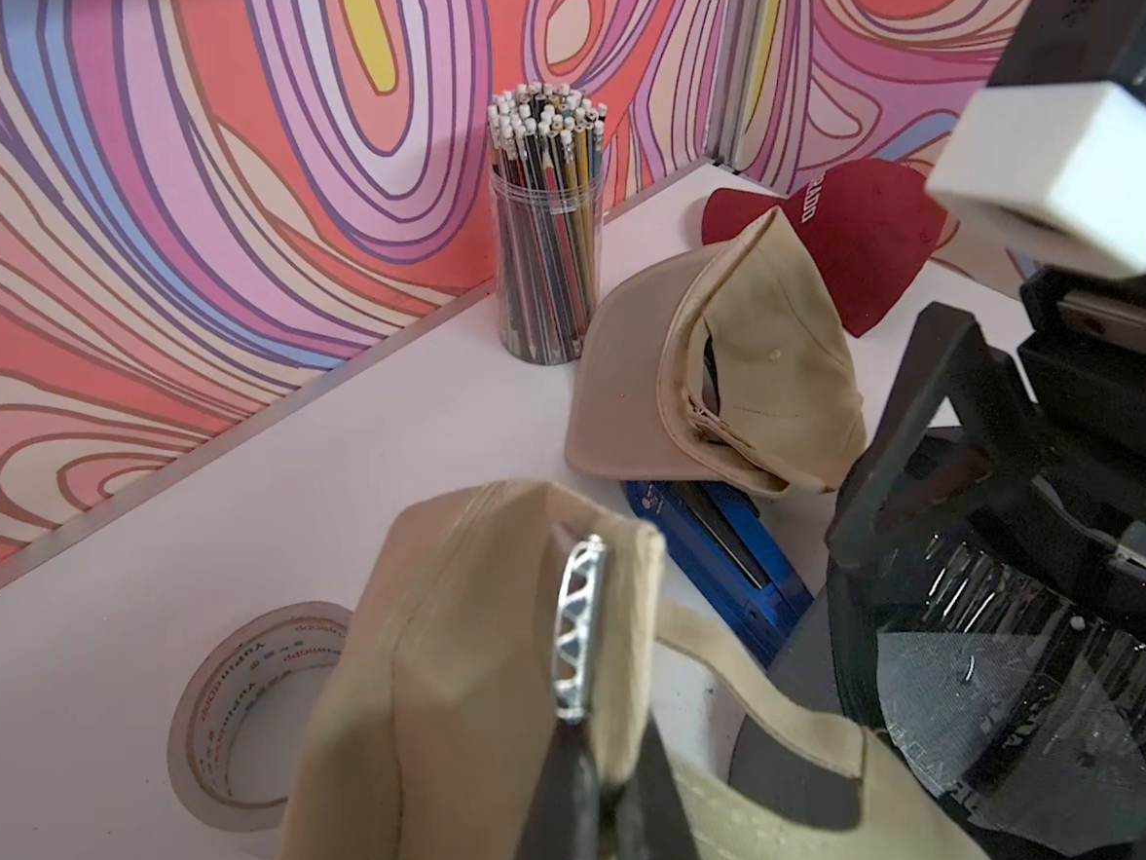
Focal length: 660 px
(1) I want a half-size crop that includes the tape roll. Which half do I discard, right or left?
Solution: right
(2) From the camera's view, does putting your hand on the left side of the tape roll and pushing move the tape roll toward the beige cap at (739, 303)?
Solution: yes
